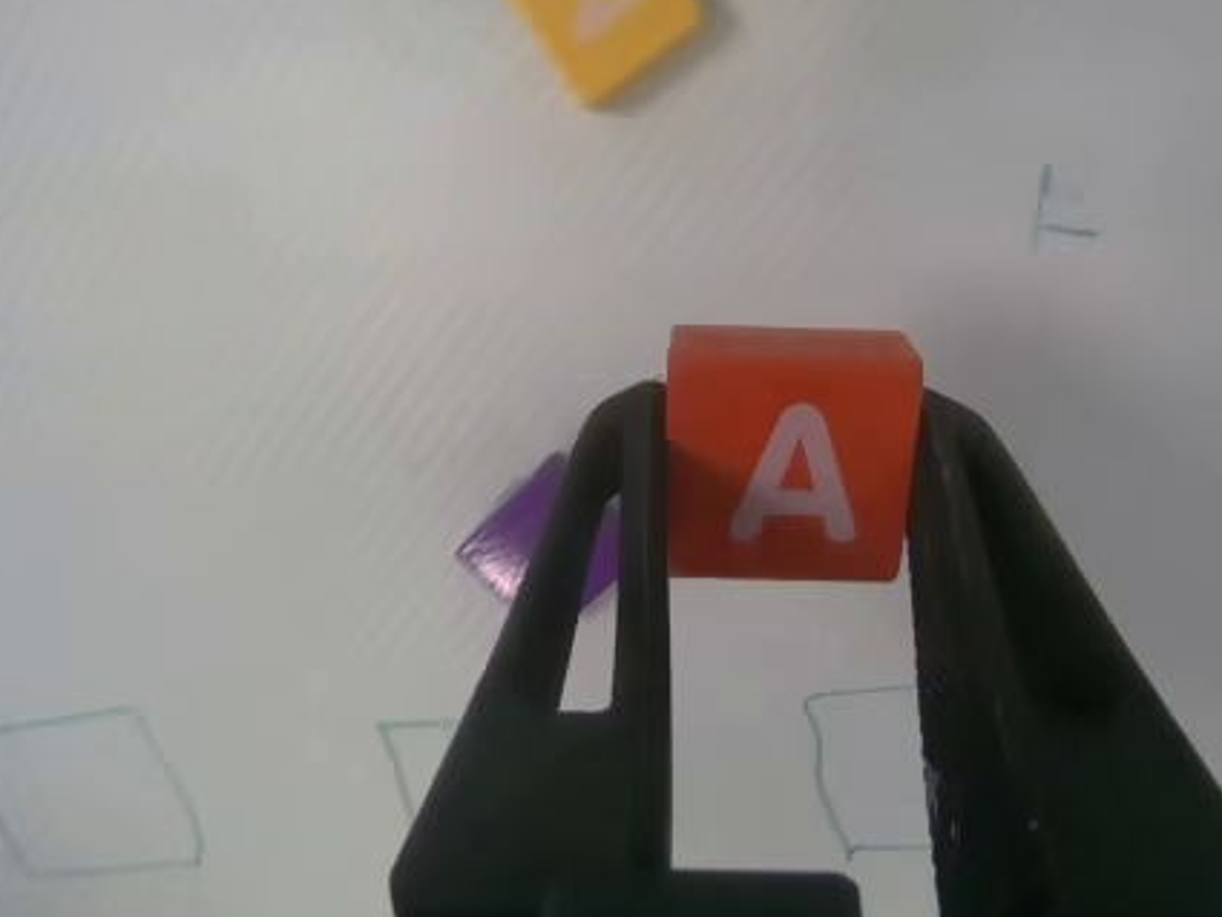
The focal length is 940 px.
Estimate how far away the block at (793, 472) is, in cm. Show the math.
Real size ≈ 3.2 cm
Endpoints: (791, 580), (797, 330)
Apparent size = √((797 − 791)² + (580 − 330)²) = 250 px
Distance = focal length × real size ÷ apparent size = 940 × 3.2 ÷ 250 = 12.0 cm
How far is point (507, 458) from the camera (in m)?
0.220
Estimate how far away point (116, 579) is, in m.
0.236
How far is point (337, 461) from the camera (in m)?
0.223
